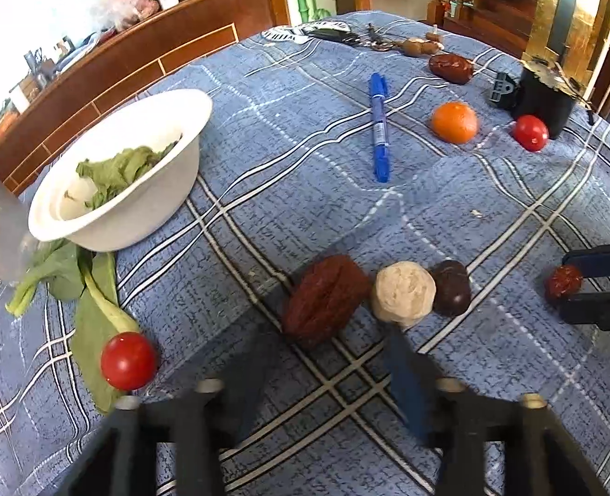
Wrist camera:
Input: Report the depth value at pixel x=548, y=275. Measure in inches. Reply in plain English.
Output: In this image, the depth of pixel x=548, y=275 is roughly 4.7 inches.
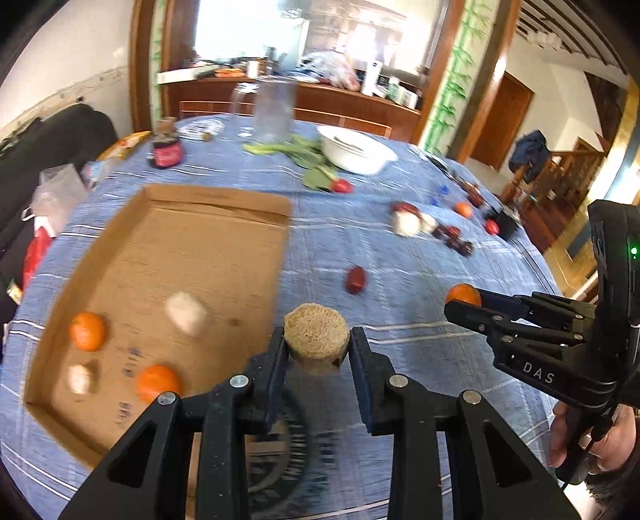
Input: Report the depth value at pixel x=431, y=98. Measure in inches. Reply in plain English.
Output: In this image, the depth of pixel x=431, y=98 is roughly 29.6 inches.
